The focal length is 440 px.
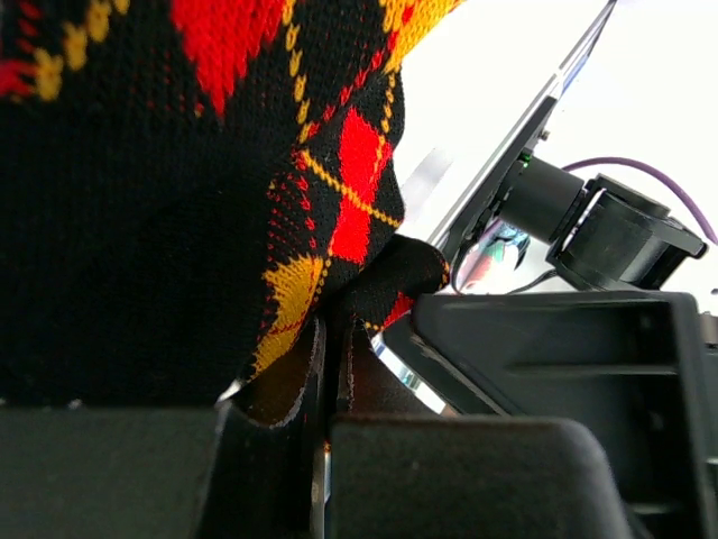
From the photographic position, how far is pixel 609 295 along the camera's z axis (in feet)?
0.446

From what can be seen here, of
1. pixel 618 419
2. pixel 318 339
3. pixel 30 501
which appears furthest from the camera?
pixel 618 419

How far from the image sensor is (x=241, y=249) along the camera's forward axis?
8.9 cm

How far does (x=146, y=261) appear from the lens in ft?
0.247

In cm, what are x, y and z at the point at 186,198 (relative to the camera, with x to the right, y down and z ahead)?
(-2.9, -1.3, 7.6)

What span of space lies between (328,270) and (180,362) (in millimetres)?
47

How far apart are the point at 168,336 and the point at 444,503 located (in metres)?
0.070

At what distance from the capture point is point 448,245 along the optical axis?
0.350m

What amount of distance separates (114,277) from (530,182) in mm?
361

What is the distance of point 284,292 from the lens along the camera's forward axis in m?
0.103

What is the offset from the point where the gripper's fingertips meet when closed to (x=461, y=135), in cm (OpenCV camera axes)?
(5.9, -8.7, 7.3)

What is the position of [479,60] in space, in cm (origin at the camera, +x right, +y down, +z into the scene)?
(5.1, -8.8, 18.2)

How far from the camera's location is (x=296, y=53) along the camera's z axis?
0.073m

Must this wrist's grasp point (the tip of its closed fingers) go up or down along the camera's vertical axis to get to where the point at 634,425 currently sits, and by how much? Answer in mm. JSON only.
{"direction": "down", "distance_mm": 30}

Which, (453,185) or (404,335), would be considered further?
(453,185)

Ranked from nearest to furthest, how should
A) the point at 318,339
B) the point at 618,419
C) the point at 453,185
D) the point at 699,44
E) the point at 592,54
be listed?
the point at 318,339 → the point at 618,419 → the point at 453,185 → the point at 699,44 → the point at 592,54

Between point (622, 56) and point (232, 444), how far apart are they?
2.164 feet

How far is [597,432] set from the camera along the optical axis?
0.443 ft

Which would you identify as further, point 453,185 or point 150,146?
point 453,185

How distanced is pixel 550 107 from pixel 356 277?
35.4cm

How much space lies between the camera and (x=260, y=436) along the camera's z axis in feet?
0.138

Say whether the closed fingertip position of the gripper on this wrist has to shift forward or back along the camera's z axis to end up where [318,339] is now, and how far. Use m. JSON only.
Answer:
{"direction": "back", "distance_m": 0.034}

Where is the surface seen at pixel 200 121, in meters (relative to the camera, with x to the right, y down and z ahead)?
(-0.024, -0.023, 0.066)

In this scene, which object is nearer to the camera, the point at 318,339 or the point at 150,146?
the point at 150,146

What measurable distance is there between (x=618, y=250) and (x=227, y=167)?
0.342 metres

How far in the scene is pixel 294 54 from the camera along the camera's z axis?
0.238 feet

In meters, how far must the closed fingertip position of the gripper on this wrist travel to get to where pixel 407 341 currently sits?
0.047
